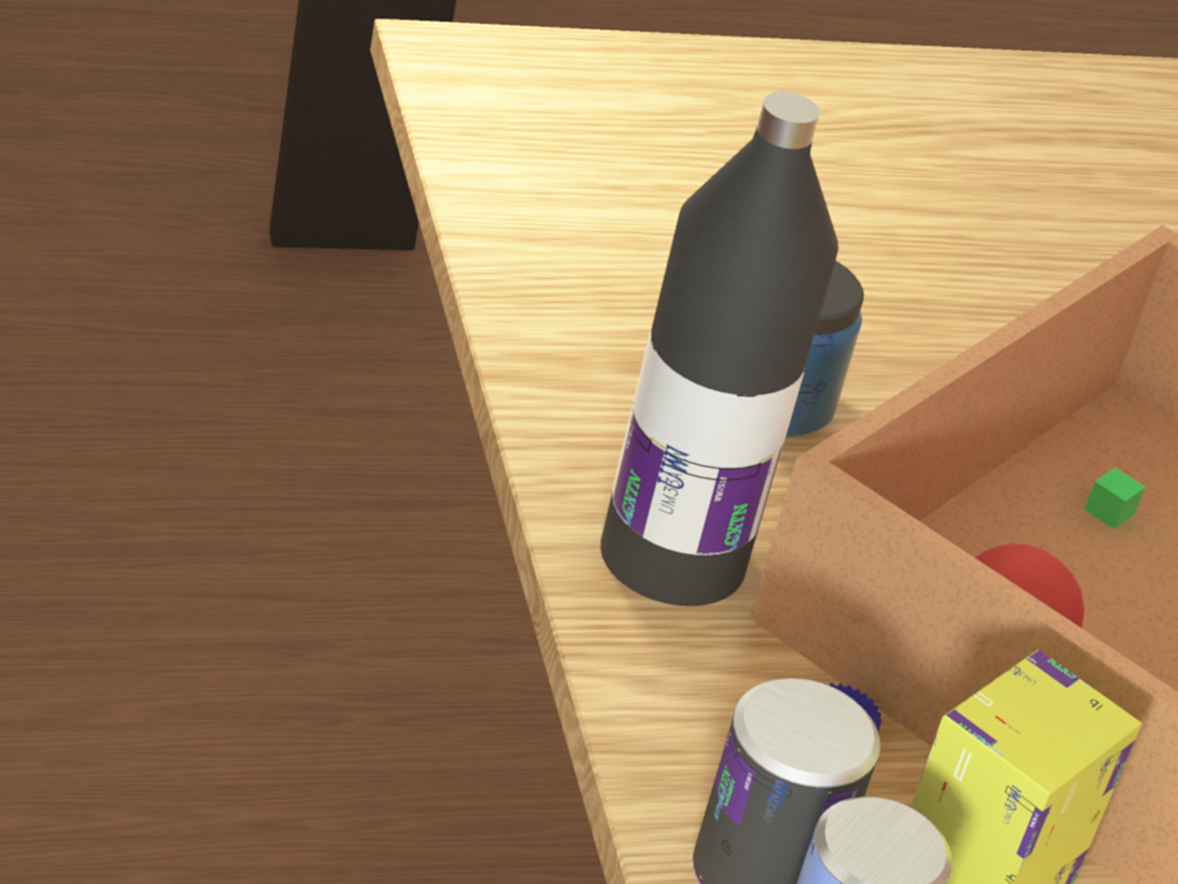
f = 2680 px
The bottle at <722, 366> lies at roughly 1.44 metres from the camera.
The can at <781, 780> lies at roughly 1.30 metres from the camera.
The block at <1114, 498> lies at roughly 1.66 metres from the camera.
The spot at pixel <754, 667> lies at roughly 1.51 metres from the camera.
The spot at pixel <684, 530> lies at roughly 1.51 metres from the camera.
